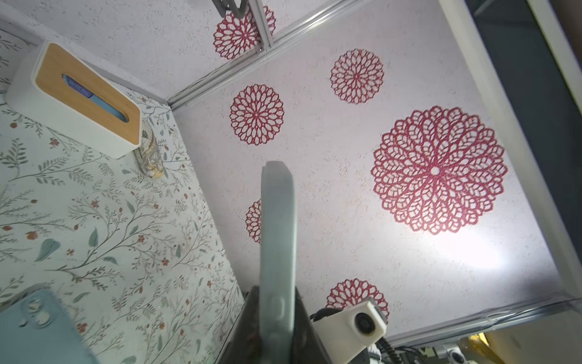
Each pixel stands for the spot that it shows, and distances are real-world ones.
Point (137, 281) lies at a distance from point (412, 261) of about 78.2 centimeters.
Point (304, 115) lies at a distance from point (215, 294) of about 60.9 centimeters.
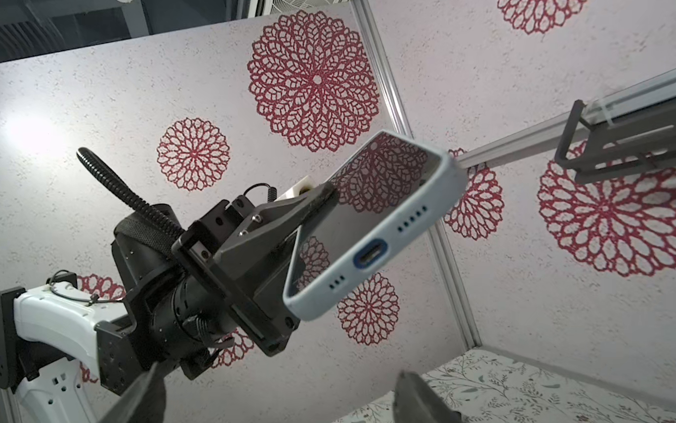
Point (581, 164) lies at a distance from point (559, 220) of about 21.1 centimeters.
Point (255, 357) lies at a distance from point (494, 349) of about 58.0 centimeters.
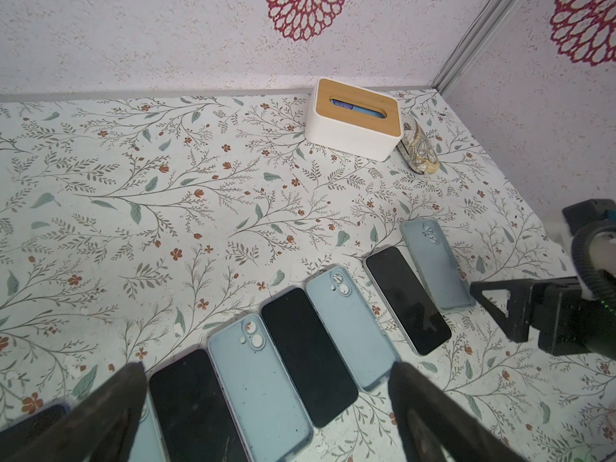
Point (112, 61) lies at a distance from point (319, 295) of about 54.4 centimeters.
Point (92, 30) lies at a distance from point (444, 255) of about 70.7 centimeters.
